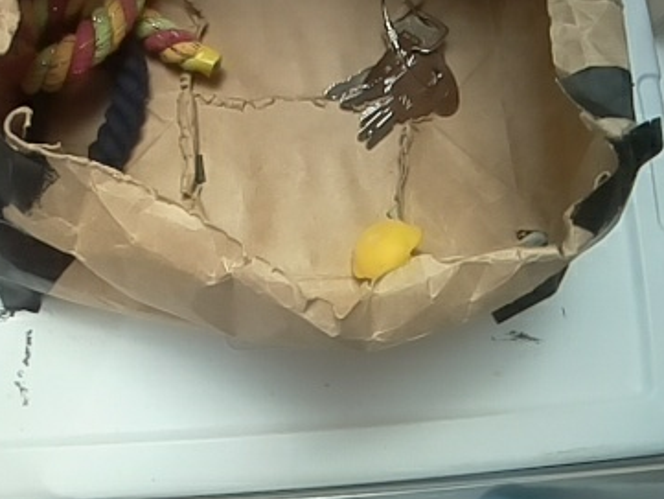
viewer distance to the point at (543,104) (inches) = 12.4
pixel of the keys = (398,78)
